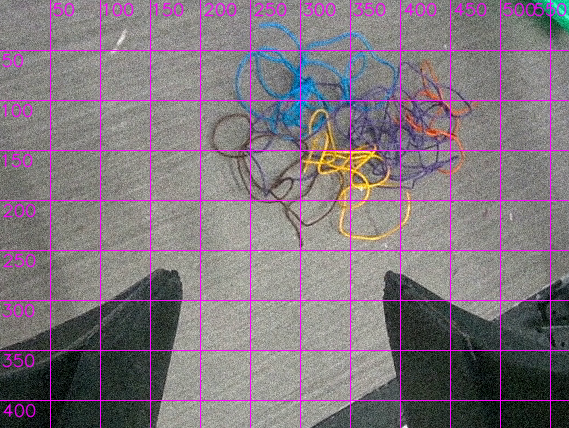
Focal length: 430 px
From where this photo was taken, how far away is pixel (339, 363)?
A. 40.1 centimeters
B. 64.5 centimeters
A. 40.1 centimeters
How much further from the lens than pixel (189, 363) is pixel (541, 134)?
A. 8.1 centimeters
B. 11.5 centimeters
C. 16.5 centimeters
B. 11.5 centimeters
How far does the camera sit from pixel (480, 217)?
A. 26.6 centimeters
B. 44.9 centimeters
B. 44.9 centimeters
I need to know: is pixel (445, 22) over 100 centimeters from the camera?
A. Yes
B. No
B. No
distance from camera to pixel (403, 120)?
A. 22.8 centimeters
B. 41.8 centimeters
B. 41.8 centimeters
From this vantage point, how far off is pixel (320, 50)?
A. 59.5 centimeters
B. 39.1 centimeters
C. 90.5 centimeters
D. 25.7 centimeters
B. 39.1 centimeters
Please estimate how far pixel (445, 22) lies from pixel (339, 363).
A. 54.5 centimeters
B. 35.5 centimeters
B. 35.5 centimeters
